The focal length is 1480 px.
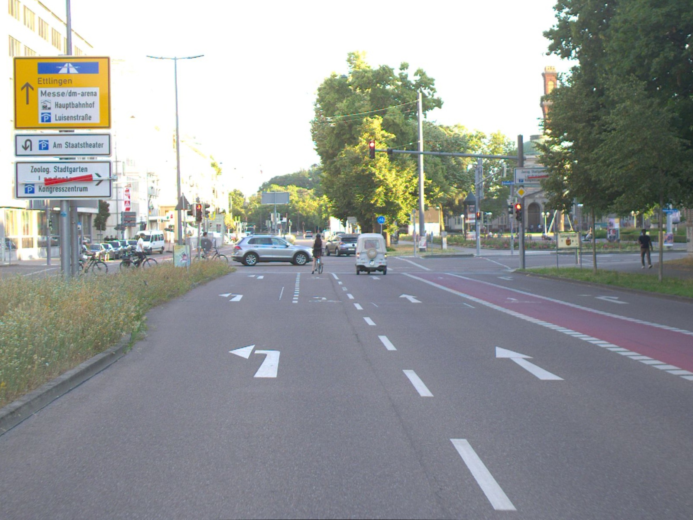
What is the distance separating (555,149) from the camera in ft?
187

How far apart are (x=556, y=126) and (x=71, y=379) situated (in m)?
44.4

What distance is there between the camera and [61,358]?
46.0 ft

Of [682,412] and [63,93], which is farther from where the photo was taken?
[63,93]

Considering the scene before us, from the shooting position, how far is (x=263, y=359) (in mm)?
18049

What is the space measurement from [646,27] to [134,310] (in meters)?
31.0

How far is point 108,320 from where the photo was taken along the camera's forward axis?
1781 centimetres

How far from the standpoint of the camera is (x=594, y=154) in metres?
55.6

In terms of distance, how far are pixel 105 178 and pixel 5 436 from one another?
65.2ft

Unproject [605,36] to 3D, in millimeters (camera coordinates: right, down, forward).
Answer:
(10289, -8843, 59109)

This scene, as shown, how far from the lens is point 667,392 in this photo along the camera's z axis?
48.1ft

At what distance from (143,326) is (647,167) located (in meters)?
26.6

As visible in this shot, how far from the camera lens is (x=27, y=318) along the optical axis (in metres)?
15.5

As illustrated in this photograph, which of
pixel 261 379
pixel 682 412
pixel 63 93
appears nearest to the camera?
pixel 682 412

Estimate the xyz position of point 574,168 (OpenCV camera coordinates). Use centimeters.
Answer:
(866, -343, 5634)

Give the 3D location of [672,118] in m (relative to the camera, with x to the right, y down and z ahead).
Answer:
(9.89, -4.24, 45.05)

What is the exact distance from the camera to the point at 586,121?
55.9m

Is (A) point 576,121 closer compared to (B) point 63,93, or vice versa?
(B) point 63,93

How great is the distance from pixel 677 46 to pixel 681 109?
8.17 ft

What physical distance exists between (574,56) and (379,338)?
1710 inches

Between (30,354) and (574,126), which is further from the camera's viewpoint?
(574,126)

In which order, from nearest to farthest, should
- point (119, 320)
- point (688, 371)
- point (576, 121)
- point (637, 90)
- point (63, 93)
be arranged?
1. point (688, 371)
2. point (119, 320)
3. point (63, 93)
4. point (637, 90)
5. point (576, 121)

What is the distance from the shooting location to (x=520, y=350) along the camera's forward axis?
1985cm
